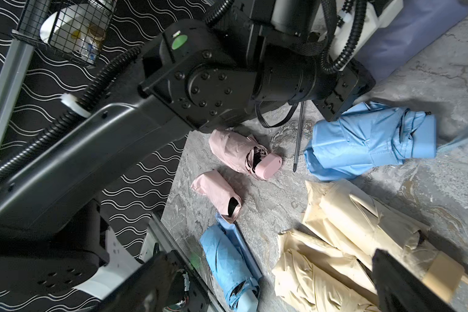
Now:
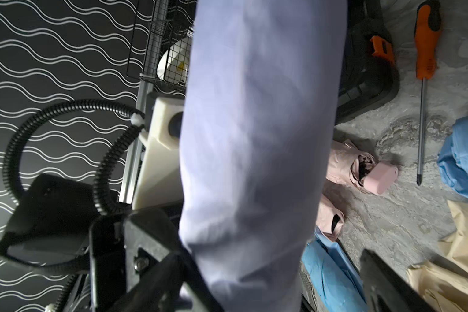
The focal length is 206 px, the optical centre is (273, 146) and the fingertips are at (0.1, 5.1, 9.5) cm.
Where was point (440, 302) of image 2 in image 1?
[293, 256]
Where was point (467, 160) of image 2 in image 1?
[316, 149]
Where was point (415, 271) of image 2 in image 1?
[282, 235]
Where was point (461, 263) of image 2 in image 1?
[310, 226]
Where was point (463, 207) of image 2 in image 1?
[313, 185]
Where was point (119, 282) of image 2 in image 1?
out of view
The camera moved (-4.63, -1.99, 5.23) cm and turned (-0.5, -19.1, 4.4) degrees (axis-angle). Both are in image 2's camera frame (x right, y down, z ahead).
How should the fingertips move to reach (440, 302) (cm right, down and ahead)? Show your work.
In image 1: (293, 256)
Lens distortion: small
With the camera's turn undone = (293, 256) rotated by (0.5, 19.1, -4.4) degrees = (377, 260)
Disparity in x = 377 - 440 = -63 px
Pixels from centre = 377 - 273 = 104 px
Depth = (focal length * move right - pixels from centre * move ahead) / disparity = (206 * (-4.63) - 104 * 5.23) / (-63) = (-953.78 - 543.92) / (-63) = -1497.7 / (-63) = 23.8 cm
Right of the camera: about 19.5 cm
Down from the camera: about 16.9 cm
From the fingertips = (right, down, depth) - fingertips = (19.5, 16.9, 23.8) - (0.1, 5.1, 9.5) = (19.4, 11.8, 14.3) cm
Between the fingers? no
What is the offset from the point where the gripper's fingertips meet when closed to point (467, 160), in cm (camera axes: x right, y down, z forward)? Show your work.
In image 1: (316, 149)
Lens distortion: small
With the camera's turn undone = (316, 149) rotated by (0.5, 19.1, -4.4) degrees = (396, 141)
Disparity in x = 396 - 467 = -71 px
Pixels from centre = 396 - 273 = 123 px
Depth = (focal length * move right - pixels from centre * move ahead) / disparity = (206 * (-4.63) - 123 * 5.23) / (-71) = (-953.78 - 643.29) / (-71) = -1597.07 / (-71) = 22.5 cm
Right of the camera: about 21.4 cm
Down from the camera: about 1.4 cm
From the fingertips = (right, down, depth) - fingertips = (21.4, 1.4, 22.5) - (0.1, 5.1, 9.5) = (21.3, -3.7, 13.0) cm
Between the fingers? no
